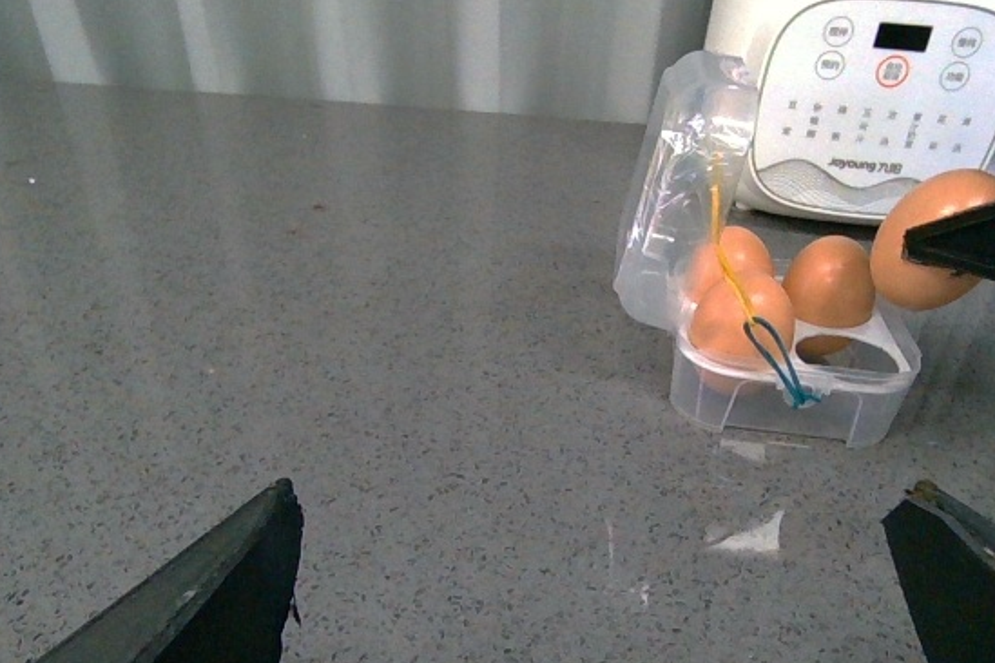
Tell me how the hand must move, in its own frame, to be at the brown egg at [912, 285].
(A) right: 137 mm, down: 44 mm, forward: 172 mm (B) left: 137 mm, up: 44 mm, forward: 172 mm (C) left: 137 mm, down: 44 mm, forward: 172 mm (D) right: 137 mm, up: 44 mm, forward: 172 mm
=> (A) right: 137 mm, down: 44 mm, forward: 172 mm
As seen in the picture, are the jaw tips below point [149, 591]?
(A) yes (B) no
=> (B) no
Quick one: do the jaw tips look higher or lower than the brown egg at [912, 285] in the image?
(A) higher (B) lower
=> (B) lower
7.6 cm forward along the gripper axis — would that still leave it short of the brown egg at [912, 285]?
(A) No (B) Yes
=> (B) Yes
